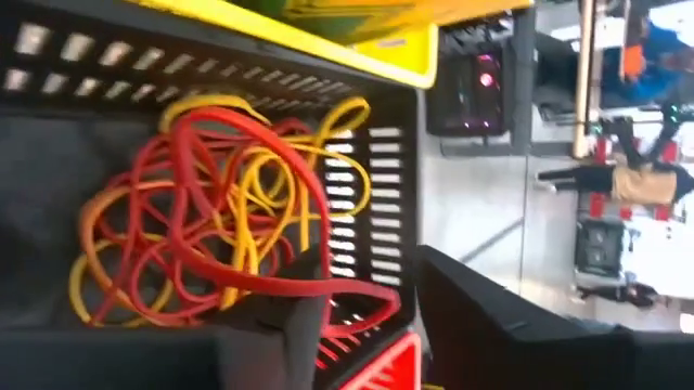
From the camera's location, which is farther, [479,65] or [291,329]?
[479,65]

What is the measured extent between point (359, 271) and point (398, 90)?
8.7cm

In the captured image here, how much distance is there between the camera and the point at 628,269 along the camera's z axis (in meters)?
4.195

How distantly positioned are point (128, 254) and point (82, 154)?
32mm

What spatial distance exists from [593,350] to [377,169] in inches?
4.97

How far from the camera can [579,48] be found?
1.756 m

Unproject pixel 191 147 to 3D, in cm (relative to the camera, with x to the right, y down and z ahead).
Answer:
(-5.1, -1.6, 11.6)

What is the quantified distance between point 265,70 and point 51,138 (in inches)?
2.46

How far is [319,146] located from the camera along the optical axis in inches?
6.29

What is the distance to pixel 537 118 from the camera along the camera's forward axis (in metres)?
2.046

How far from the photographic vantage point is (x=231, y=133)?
0.431 feet

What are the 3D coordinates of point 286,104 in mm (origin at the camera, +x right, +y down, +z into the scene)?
(-23, -37, 141)

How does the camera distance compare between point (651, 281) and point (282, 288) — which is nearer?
point (282, 288)

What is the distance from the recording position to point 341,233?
0.576 feet

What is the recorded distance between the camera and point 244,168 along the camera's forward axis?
0.137 metres

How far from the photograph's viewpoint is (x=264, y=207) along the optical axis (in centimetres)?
14.6

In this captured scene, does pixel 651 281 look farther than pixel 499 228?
Yes

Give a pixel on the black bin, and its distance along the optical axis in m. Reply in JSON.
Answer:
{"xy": [390, 142], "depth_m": 0.157}
